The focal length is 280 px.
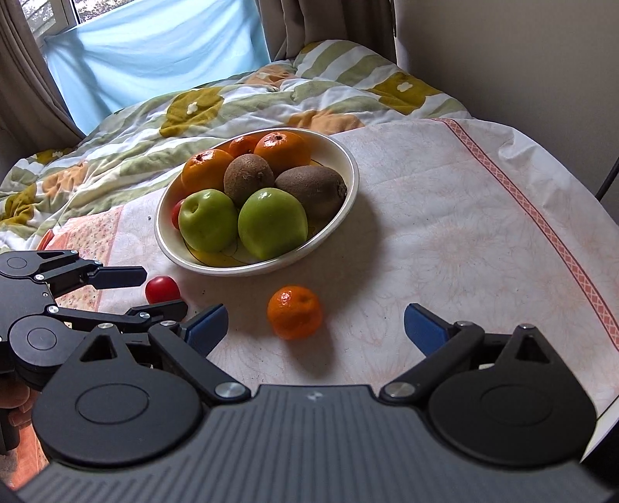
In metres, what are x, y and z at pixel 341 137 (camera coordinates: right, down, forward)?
(0.037, -0.131, 0.360)

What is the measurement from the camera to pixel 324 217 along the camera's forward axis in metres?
0.240

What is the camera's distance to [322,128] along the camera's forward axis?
694 mm

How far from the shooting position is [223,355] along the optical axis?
197 mm

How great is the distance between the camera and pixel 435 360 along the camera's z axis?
68 millimetres

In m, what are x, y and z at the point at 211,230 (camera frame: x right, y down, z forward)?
(-0.082, -0.006, 0.224)

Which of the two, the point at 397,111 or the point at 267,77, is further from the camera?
the point at 267,77

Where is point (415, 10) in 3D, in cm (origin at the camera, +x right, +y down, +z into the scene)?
(43.6, -96.6, 88.2)

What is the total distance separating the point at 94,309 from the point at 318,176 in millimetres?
270

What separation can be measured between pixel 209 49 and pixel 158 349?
5.121ft

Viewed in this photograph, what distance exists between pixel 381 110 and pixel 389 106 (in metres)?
0.062

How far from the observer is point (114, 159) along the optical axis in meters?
0.797

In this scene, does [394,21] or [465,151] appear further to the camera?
[394,21]

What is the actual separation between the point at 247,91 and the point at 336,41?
1.493ft

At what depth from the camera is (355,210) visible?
27.2 cm

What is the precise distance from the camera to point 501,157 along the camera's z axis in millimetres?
292

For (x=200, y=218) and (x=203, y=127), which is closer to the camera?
(x=200, y=218)

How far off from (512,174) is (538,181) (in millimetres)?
36

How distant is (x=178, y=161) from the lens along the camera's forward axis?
2.408 feet

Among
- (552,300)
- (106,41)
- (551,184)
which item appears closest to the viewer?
(552,300)

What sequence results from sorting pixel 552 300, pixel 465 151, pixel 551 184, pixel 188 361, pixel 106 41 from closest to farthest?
pixel 188 361 → pixel 552 300 → pixel 551 184 → pixel 465 151 → pixel 106 41

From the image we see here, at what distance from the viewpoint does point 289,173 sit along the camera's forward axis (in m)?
0.251

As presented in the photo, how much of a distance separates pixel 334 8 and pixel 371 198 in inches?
46.18
